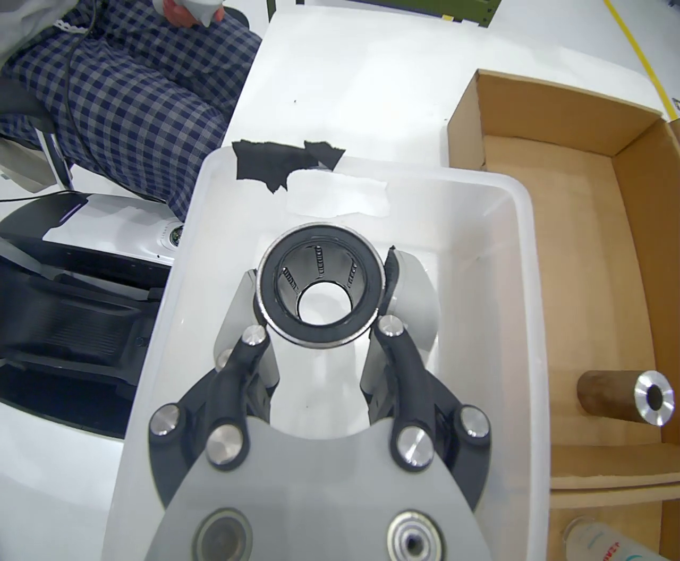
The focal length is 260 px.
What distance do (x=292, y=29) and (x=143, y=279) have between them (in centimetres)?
53.1

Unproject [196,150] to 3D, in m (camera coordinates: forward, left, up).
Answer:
(0.368, 0.197, 0.175)

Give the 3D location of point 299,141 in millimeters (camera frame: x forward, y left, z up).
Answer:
(276, 34, 141)

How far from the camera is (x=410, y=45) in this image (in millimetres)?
322

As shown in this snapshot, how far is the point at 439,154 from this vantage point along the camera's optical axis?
269mm

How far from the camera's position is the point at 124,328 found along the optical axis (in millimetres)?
504

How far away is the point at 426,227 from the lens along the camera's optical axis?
0.662ft

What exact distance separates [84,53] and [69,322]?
0.468 metres

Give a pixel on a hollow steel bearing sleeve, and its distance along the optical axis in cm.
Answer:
[319, 236], 11.1 cm

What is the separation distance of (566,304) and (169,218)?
60.2 centimetres

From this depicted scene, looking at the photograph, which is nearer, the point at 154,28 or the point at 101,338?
the point at 154,28

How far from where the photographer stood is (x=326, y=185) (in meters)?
0.168

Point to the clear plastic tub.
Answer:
[523,319]

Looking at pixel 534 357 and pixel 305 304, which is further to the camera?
pixel 305 304

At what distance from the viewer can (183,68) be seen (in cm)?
40.9

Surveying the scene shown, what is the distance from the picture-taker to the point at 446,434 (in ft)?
0.225

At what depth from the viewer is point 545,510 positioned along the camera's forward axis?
9.7 cm

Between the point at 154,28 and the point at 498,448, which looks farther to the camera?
the point at 154,28
